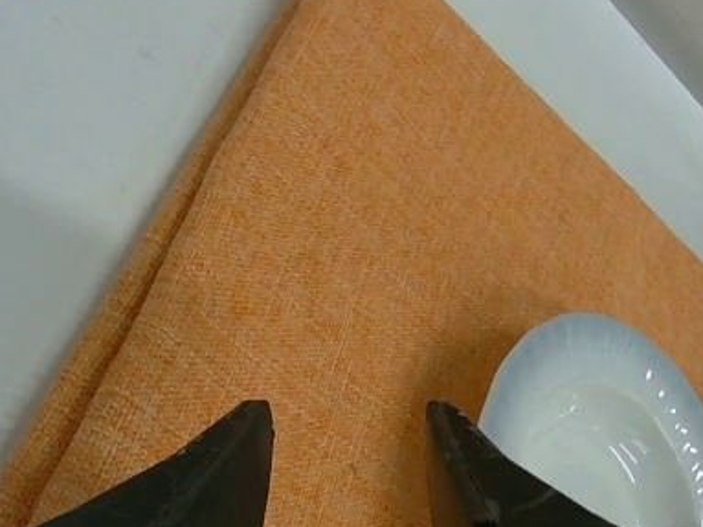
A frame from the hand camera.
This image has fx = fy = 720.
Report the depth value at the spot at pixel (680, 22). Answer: 54 centimetres
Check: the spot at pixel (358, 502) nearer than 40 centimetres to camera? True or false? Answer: true
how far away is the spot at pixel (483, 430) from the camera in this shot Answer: 24 centimetres
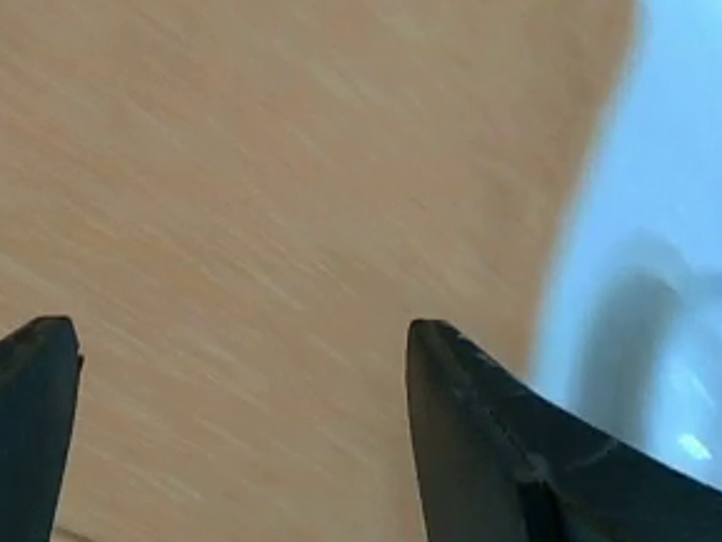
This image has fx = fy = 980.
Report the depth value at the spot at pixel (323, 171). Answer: 35 centimetres
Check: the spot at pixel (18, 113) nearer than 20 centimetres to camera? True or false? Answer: false
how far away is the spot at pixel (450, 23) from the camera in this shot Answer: 41 centimetres
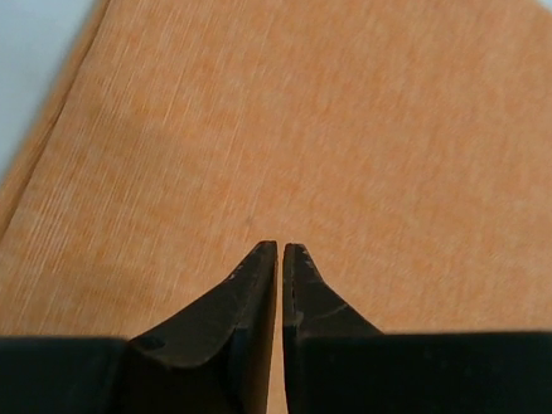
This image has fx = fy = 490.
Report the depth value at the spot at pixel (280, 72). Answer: 25 centimetres
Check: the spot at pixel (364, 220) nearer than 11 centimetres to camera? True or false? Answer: false
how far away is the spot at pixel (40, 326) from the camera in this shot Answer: 19 centimetres
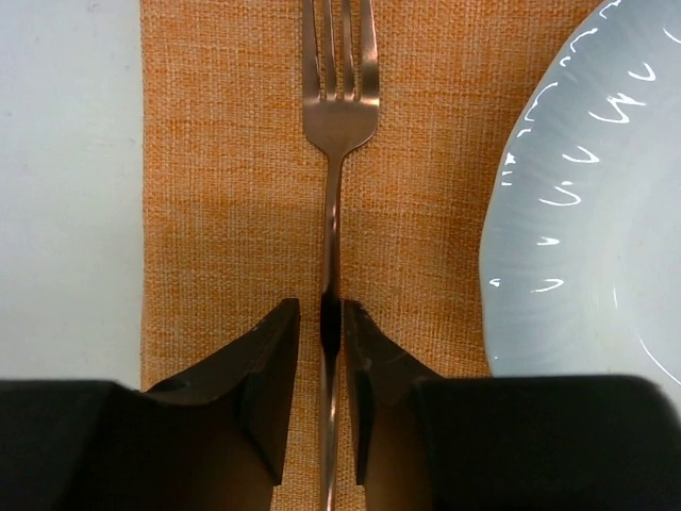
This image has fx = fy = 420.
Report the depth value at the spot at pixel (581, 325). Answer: 11 centimetres
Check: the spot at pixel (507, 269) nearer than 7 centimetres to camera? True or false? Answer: false
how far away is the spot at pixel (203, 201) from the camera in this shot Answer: 15 centimetres
